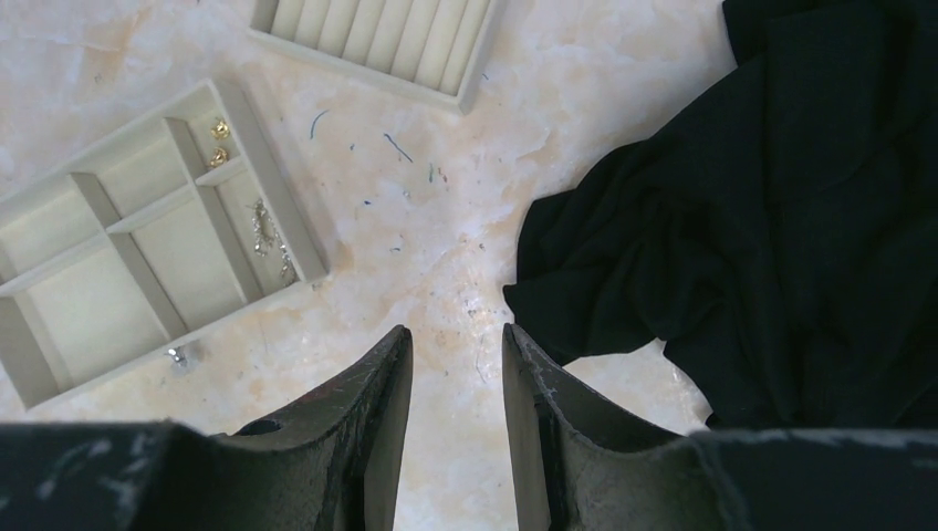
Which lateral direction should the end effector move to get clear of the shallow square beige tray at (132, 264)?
right

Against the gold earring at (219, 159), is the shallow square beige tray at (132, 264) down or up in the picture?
down

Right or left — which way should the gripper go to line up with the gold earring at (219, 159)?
left

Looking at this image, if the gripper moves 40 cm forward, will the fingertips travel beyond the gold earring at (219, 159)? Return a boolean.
true

